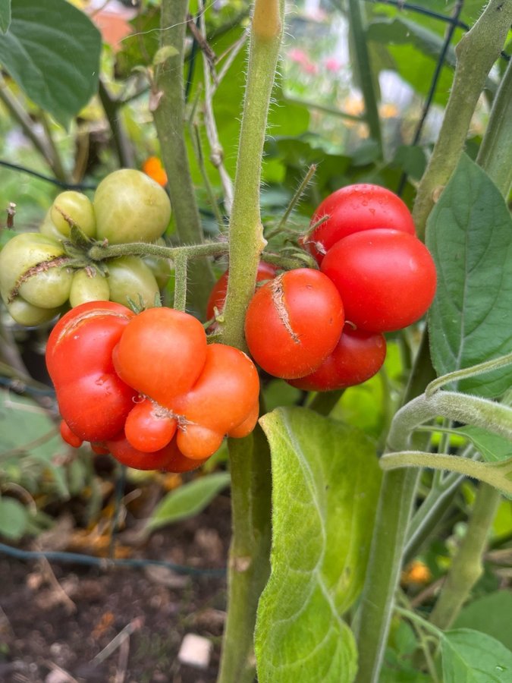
pixel (388,209) observed depth:
0.340 m.
lens-to-tomato cluster at (148,386) distance:
0.291 m.
pixel (340,567) distance from lens:
0.394 m.
